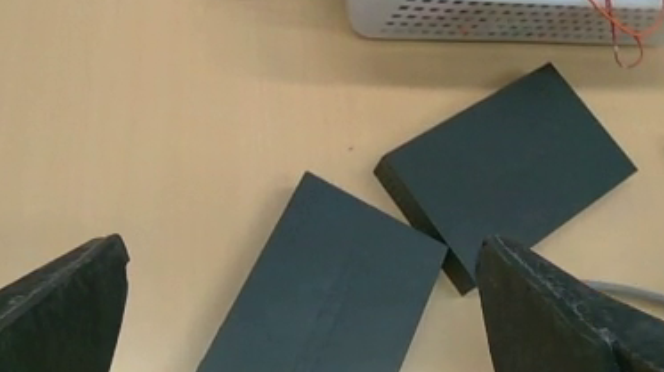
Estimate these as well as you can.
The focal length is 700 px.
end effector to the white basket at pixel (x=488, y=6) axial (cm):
27.9
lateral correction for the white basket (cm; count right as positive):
10.9
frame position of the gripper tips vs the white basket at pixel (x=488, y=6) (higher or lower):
lower
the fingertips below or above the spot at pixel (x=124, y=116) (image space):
below
